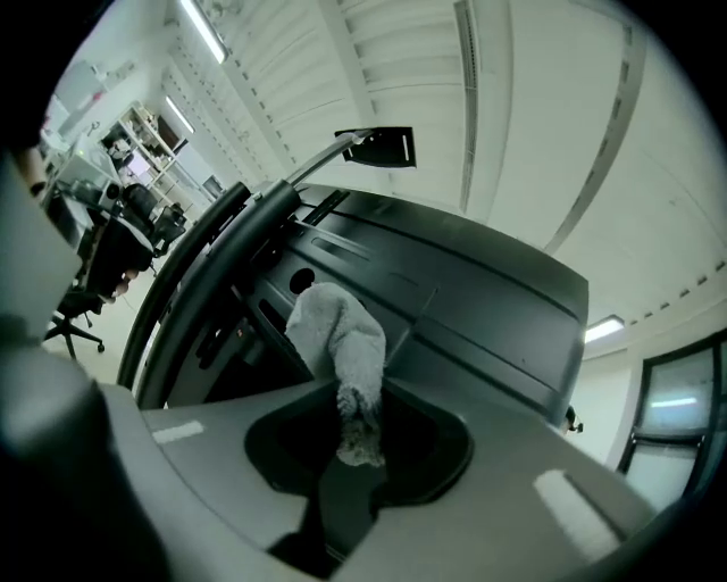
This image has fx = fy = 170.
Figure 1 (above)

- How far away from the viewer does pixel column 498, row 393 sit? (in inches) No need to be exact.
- Approximately 6 inches.
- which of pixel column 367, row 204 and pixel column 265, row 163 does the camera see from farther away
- It would be pixel column 265, row 163.
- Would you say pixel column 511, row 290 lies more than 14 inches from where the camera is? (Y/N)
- N
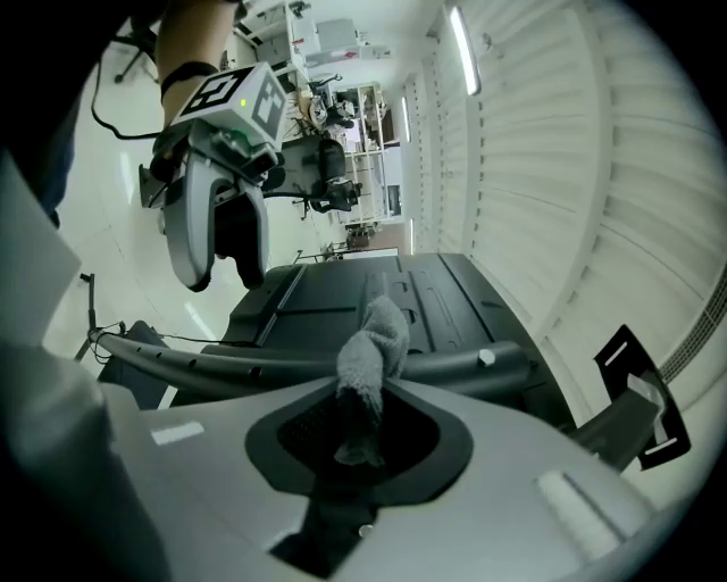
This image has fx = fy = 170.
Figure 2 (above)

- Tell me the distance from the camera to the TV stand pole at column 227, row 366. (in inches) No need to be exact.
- Close to 5 inches.
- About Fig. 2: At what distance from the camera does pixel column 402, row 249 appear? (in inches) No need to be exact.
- 203 inches or so.
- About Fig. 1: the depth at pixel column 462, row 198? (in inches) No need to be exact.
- About 45 inches from the camera.
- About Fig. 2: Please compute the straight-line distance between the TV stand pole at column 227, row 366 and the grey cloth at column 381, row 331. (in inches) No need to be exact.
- Straight line: 6 inches.
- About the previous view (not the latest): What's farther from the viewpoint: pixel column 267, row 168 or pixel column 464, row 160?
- Pixel column 267, row 168.
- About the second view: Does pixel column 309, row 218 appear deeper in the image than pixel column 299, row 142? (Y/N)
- Y
